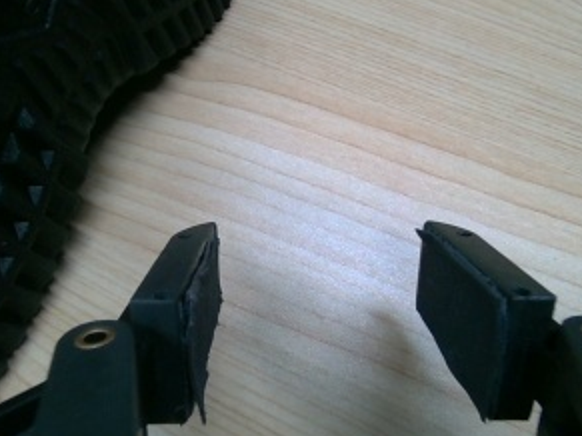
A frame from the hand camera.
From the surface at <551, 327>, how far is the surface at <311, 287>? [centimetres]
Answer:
Around 6.5 cm, point to point.
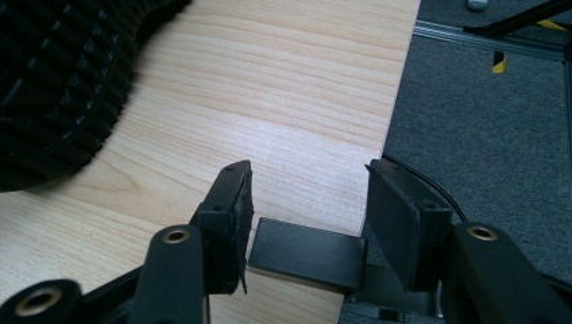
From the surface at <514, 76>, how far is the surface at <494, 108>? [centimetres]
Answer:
Around 18.8 cm, point to point.
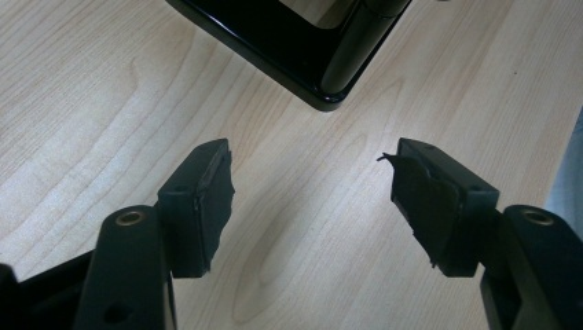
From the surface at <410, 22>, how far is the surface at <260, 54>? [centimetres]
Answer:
Around 11.5 cm, point to point.
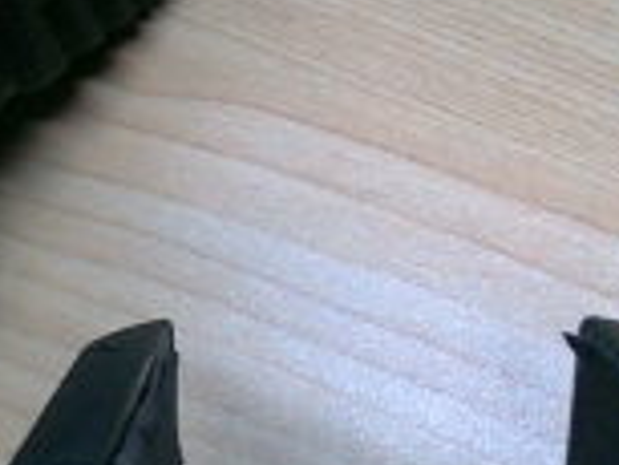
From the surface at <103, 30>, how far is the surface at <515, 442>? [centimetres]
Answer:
Around 9.3 cm, point to point.
